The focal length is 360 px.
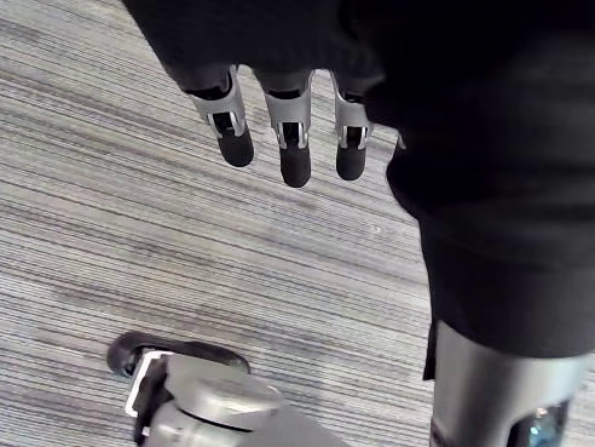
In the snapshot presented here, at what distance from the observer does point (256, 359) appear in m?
0.57

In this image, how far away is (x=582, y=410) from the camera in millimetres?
635

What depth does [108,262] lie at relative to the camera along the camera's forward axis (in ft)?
1.84

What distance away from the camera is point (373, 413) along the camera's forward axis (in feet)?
1.92

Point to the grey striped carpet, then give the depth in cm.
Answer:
[52, 201], 55.9 cm

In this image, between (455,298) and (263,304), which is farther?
(263,304)

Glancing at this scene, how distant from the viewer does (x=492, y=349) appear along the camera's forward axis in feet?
0.23

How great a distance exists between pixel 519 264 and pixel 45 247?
0.63m

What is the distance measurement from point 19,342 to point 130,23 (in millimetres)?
481

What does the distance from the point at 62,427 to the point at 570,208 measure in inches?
26.17

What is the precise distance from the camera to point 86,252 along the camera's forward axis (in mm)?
559

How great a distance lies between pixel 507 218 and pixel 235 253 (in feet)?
1.79

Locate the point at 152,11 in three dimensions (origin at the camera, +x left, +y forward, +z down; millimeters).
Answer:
(30, 83, -45)

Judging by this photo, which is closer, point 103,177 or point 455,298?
point 455,298

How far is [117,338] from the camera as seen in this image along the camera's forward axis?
555mm

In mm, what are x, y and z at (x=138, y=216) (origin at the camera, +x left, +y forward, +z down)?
(230, 571, -10)

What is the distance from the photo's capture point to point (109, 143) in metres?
0.57

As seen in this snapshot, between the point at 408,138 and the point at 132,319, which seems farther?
the point at 132,319
